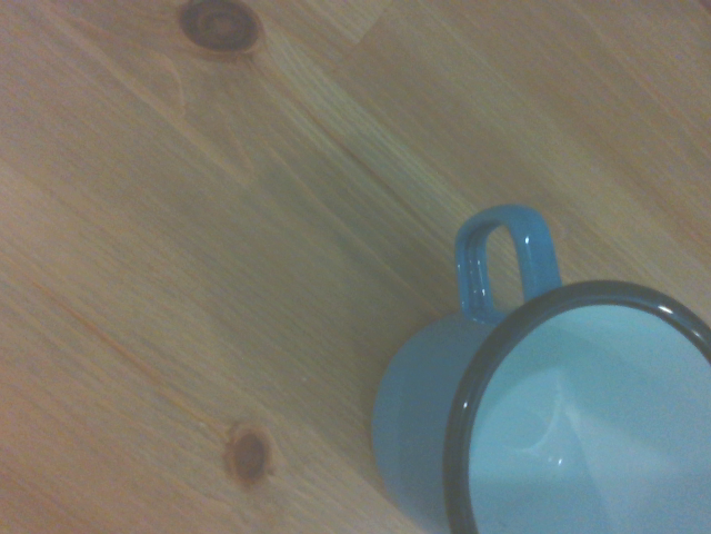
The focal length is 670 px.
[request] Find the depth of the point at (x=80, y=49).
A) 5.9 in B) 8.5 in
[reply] B
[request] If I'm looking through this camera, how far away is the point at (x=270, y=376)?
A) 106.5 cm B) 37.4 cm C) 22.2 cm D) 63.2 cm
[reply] C
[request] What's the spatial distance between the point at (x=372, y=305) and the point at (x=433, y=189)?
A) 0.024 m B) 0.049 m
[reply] B
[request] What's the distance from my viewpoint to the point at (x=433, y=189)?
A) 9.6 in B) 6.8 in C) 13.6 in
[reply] A
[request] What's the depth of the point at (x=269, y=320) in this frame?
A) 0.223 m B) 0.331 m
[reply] A
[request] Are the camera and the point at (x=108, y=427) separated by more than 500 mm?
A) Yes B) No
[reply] B
